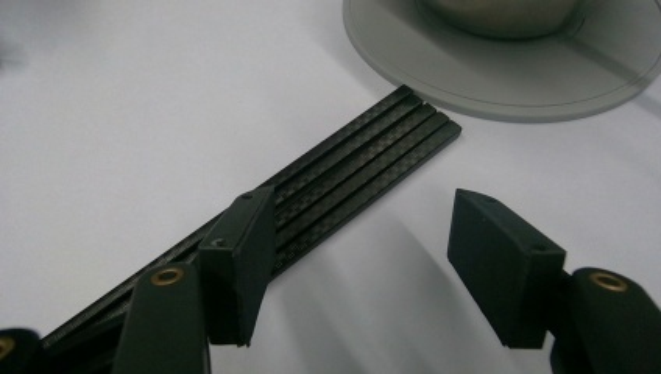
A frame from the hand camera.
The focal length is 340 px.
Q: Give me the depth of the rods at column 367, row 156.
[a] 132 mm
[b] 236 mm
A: [a] 132 mm
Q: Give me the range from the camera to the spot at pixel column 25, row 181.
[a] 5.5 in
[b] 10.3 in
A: [a] 5.5 in
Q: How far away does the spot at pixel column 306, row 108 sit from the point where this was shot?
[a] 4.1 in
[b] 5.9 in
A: [b] 5.9 in
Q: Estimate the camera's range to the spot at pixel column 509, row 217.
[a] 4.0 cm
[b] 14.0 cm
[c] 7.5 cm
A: [c] 7.5 cm
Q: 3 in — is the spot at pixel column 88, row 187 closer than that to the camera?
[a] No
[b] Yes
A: [a] No
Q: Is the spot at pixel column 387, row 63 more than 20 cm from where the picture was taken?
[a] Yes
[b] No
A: [b] No
